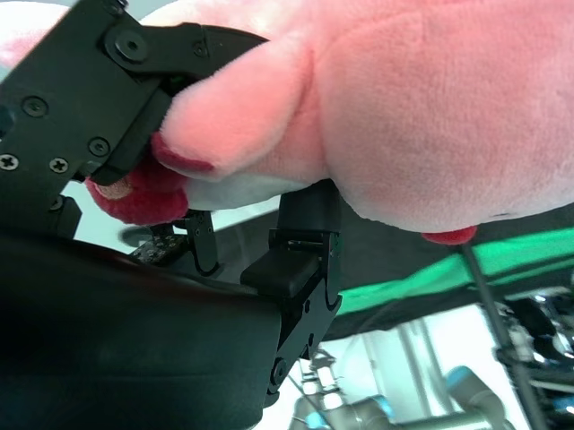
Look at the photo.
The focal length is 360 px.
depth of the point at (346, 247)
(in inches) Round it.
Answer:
32 inches
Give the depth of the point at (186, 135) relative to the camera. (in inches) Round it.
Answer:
3 inches
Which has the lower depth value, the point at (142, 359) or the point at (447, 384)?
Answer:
the point at (142, 359)
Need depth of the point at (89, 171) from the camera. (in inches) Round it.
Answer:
3 inches
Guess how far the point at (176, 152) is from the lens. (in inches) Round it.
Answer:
3 inches
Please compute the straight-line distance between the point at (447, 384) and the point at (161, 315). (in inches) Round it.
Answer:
41 inches
